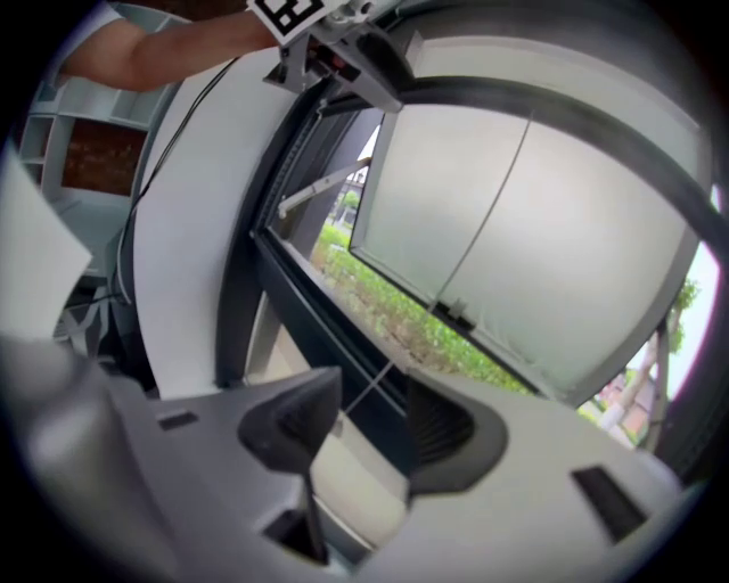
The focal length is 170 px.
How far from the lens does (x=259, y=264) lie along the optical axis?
0.338 metres

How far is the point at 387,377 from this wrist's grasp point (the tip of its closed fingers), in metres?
0.073

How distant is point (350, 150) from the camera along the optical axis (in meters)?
0.422

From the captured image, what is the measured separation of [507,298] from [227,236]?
699mm

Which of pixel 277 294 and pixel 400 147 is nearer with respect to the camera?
pixel 277 294

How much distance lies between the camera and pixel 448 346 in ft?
3.380

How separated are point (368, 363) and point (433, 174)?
1.489ft

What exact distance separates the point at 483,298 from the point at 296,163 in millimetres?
530

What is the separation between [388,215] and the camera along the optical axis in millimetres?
502

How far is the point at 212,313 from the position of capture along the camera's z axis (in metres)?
0.432

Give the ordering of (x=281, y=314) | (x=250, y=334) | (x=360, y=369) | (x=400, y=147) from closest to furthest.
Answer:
1. (x=360, y=369)
2. (x=281, y=314)
3. (x=400, y=147)
4. (x=250, y=334)

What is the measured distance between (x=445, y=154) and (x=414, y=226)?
0.673 feet

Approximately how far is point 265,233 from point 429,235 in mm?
404

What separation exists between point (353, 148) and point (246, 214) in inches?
13.88

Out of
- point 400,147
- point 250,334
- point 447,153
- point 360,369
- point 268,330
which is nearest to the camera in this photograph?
point 360,369

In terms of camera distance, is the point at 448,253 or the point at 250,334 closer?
the point at 448,253

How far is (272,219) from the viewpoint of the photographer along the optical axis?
0.362 m

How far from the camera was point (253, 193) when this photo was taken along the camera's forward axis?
326 mm

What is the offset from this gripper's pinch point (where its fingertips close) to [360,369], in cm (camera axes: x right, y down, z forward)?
(-0.1, 2.9, 5.4)

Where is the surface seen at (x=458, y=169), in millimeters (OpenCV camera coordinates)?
(214, -282, 332)

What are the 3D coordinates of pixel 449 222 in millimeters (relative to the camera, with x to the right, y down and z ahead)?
(200, -160, 384)

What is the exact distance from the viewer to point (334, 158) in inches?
15.92

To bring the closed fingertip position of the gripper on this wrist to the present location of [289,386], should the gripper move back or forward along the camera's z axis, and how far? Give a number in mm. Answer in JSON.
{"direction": "back", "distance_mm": 43}

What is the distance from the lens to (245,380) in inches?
24.01

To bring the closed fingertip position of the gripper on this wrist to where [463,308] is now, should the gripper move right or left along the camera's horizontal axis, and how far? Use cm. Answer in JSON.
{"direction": "right", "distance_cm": 23.5}

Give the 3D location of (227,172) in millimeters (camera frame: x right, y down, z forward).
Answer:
(-319, -261, 279)

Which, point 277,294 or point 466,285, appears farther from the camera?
point 466,285
